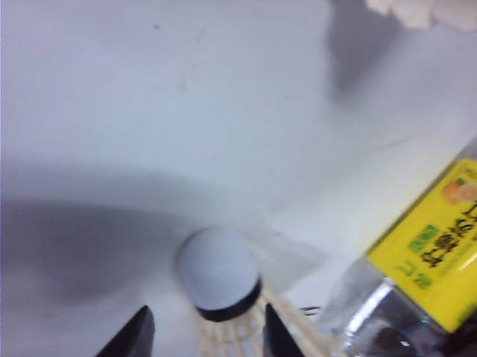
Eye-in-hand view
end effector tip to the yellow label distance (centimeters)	14.7
